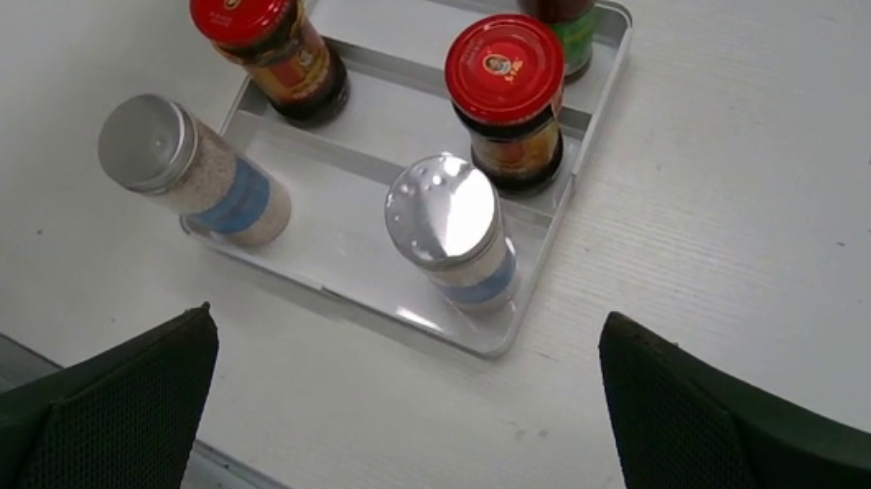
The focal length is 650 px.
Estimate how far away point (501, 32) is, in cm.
35.9
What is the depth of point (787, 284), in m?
0.425
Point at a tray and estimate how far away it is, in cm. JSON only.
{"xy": [391, 10], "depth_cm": 53.7}
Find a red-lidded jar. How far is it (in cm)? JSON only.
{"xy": [504, 68], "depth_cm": 35.3}
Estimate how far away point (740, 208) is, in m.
0.445
